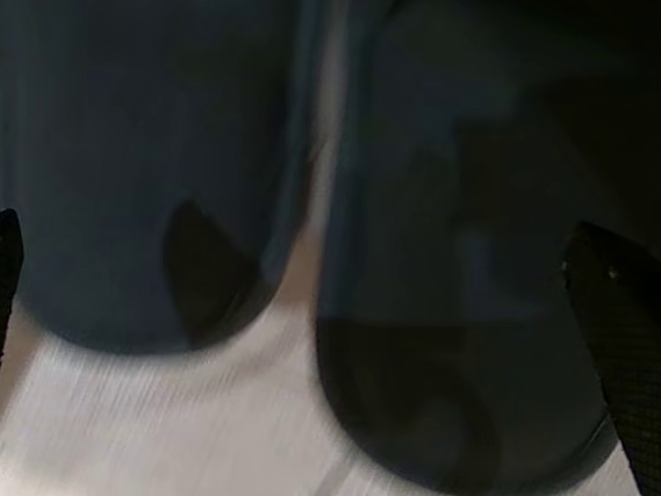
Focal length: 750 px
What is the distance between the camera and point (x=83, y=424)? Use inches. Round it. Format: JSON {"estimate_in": 11}
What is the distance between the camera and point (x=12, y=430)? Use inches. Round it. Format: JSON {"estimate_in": 11}
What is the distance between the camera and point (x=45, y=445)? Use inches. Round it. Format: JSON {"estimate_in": 11}
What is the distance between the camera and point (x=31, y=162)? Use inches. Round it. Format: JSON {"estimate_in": 7}
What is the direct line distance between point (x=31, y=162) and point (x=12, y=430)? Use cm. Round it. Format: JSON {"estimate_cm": 14}
